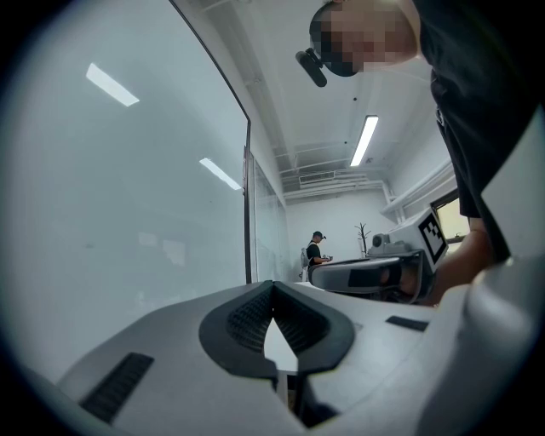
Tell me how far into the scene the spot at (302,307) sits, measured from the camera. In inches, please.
Around 2.7 in.
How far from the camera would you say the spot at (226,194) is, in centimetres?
The camera is 25.2 cm from the spot at (226,194).
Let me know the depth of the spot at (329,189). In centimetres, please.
Around 319.2 cm.
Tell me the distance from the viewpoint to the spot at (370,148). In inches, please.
Its depth is about 91.8 in.
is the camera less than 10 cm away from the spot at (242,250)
nope
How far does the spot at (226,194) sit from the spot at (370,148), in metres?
They're about 3.522 m apart.
